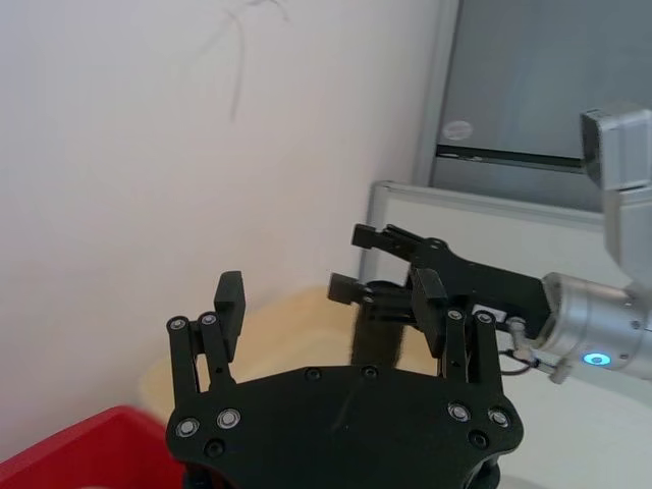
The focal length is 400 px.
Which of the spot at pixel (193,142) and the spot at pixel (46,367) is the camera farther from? spot at pixel (193,142)
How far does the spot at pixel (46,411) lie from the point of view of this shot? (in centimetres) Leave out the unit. 34.7
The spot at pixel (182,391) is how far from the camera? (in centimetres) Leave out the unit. 12.5
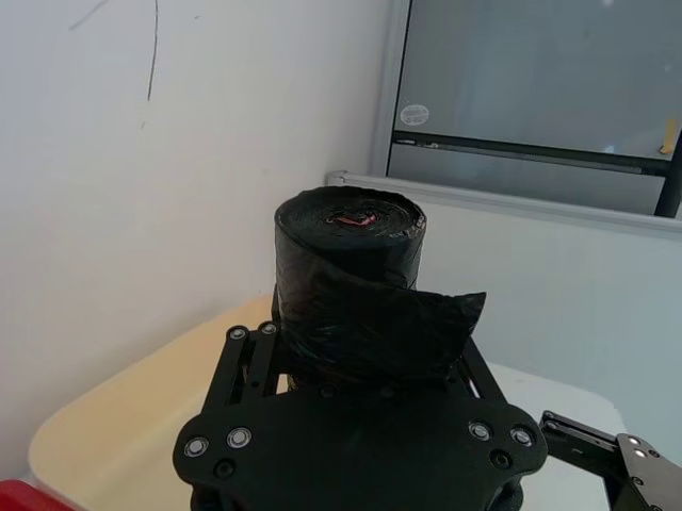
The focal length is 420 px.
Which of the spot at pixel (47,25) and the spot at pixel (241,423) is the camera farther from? spot at pixel (47,25)
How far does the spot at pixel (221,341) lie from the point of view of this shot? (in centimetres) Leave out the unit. 47.5
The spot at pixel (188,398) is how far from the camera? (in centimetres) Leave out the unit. 42.4
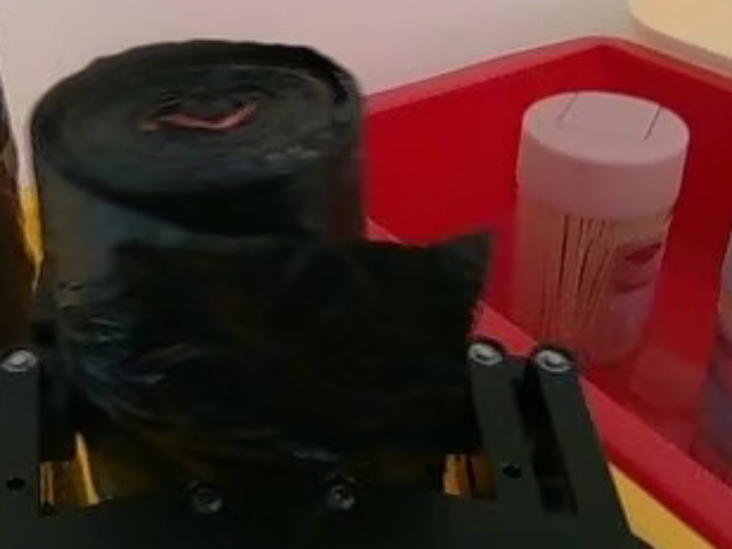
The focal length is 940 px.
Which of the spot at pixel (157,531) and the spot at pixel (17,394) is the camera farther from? spot at pixel (17,394)
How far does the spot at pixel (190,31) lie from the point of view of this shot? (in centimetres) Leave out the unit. 38.4
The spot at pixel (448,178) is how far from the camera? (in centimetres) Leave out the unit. 37.8
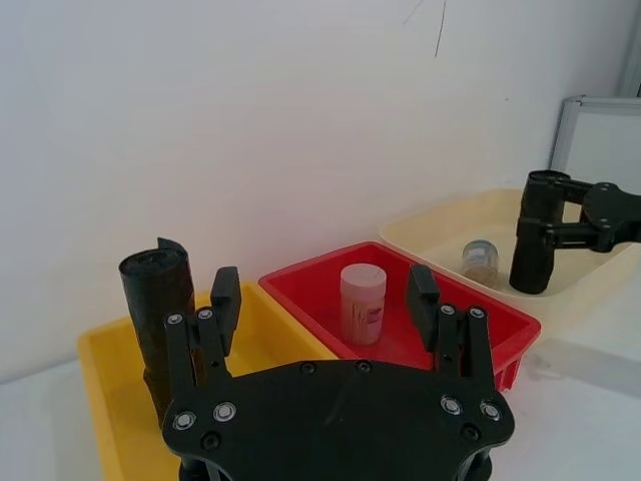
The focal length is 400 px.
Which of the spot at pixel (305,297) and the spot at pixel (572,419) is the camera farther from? spot at pixel (305,297)
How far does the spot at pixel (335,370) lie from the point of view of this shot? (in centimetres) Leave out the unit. 11.4
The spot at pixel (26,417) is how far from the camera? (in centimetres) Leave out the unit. 36.3
